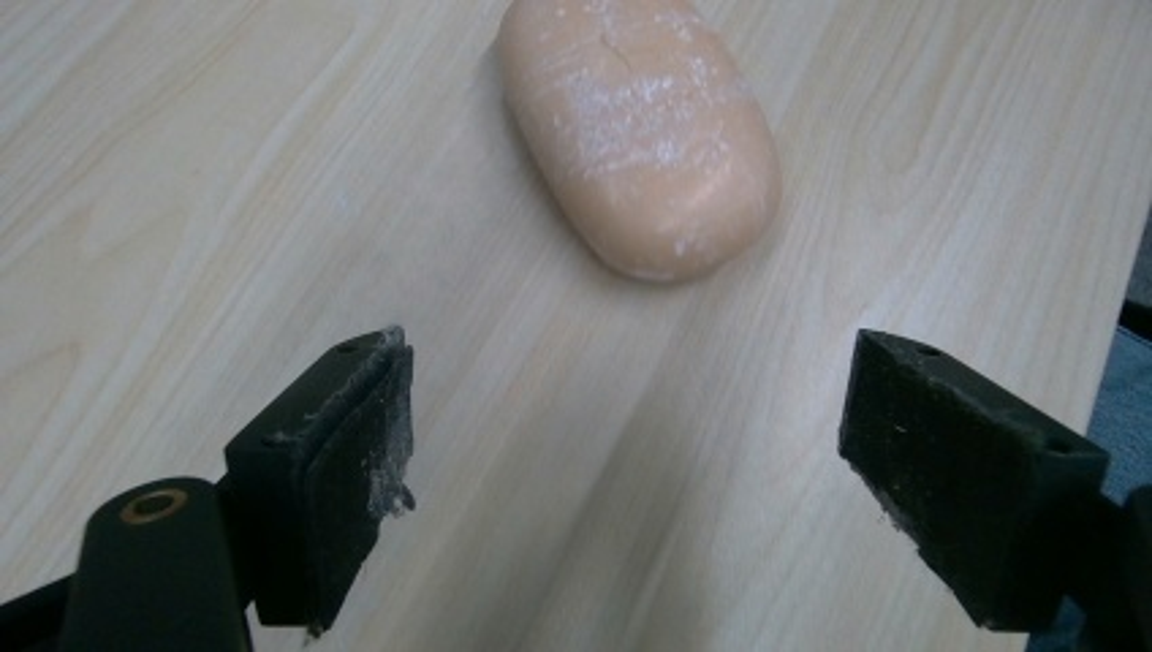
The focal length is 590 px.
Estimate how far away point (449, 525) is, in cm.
13.8
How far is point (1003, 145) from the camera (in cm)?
17.5
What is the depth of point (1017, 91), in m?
0.180
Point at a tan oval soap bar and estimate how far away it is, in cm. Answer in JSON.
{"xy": [634, 104], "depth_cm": 13.8}
